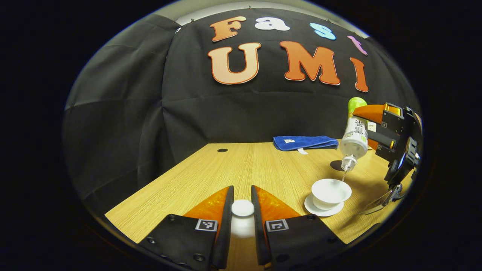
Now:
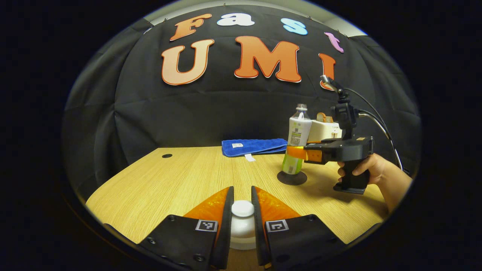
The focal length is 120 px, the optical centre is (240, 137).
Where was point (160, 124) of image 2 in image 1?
[213, 120]
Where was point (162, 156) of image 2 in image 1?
[217, 150]
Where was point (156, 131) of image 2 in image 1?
[208, 127]
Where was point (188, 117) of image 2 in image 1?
[242, 115]
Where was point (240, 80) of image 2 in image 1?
[289, 82]
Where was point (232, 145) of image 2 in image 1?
[285, 140]
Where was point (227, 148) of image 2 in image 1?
[281, 143]
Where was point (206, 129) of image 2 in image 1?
[259, 126]
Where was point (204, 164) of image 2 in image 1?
[264, 157]
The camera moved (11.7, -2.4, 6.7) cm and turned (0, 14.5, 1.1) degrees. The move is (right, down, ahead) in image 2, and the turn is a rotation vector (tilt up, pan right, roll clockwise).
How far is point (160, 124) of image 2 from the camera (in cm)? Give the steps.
In image 1: (213, 120)
Lens distortion: too large to triangulate
Depth ≈ 56.6 cm
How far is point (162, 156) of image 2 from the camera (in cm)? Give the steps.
In image 1: (217, 150)
Lens distortion: too large to triangulate
Depth ≈ 51.2 cm
